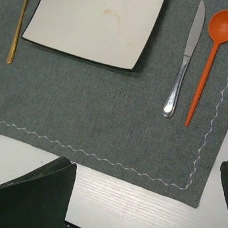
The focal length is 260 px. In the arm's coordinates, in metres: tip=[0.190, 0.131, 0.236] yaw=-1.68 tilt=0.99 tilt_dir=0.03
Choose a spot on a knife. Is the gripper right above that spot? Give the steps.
Knife: pixel (186, 61)
Where the gripper would land: (183, 160)
Offset right in the picture: about 0.006 m
Offset up in the picture: about 0.147 m
Picture right, in the arm's axes = (cos(yaw), sin(yaw)) = (cos(-1.68), sin(-1.68)) = (-0.109, -0.994)
Picture up, in the arm's axes = (-sin(yaw), cos(yaw)) = (0.994, -0.109)
Move = offset right * picture right + offset up * picture up = 0.006 * (-0.109, -0.994) + 0.147 * (0.994, -0.109) = (0.145, -0.022) m
Target = tip + move = (0.190, 0.131) + (0.145, -0.022) = (0.335, 0.109) m
Length of the move = sqrt(0.145^2 + (-0.022)^2) = 0.147 m
Lined up (within 0.02 m)? 0.147 >= 0.02, so no
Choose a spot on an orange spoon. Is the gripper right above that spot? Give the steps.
Orange spoon: pixel (211, 64)
Where the gripper would land: (183, 160)
Offset right in the picture: about 0.043 m
Offset up in the picture: about 0.141 m
Picture right, in the arm's axes = (cos(yaw), sin(yaw)) = (cos(-1.68), sin(-1.68)) = (-0.109, -0.994)
Picture up, in the arm's axes = (-sin(yaw), cos(yaw)) = (0.994, -0.109)
Move = offset right * picture right + offset up * picture up = 0.043 * (-0.109, -0.994) + 0.141 * (0.994, -0.109) = (0.135, -0.058) m
Target = tip + move = (0.190, 0.131) + (0.135, -0.058) = (0.325, 0.073) m
Length of the move = sqrt(0.135^2 + (-0.058)^2) = 0.147 m
Lined up (within 0.02 m)? 0.147 >= 0.02, so no
